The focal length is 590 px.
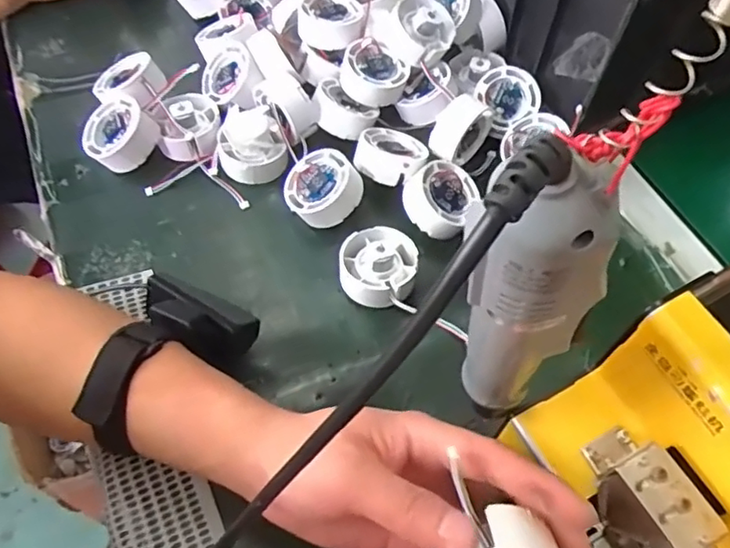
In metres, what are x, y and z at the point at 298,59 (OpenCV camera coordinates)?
(-0.056, -0.182, 0.500)

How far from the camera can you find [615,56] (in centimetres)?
42.7

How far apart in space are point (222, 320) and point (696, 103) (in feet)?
1.62

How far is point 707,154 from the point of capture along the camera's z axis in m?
0.67

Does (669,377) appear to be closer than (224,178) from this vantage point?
Yes

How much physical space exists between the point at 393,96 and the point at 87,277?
0.28m

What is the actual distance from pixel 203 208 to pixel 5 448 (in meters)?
0.92

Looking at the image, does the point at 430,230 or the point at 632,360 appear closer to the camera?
the point at 632,360

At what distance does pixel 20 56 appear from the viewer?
0.54m

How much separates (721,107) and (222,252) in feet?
1.70

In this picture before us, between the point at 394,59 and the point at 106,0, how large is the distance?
32.7cm

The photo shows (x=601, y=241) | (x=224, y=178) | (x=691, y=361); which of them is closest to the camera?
(x=601, y=241)

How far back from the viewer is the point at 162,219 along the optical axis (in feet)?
1.47

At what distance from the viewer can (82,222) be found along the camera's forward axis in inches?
17.67

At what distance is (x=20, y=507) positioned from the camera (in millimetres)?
1048

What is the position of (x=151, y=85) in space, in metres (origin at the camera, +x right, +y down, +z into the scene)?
(-0.176, -0.156, 0.487)

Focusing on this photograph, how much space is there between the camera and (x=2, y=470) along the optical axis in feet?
3.54

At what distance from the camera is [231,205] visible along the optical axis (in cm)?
45.9

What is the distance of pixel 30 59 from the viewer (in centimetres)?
54.5

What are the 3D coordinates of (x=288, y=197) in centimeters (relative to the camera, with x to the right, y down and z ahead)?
(-5.7, -5.7, 43.9)

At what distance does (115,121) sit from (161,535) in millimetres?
302

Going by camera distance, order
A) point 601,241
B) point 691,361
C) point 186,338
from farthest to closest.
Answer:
point 186,338 → point 691,361 → point 601,241
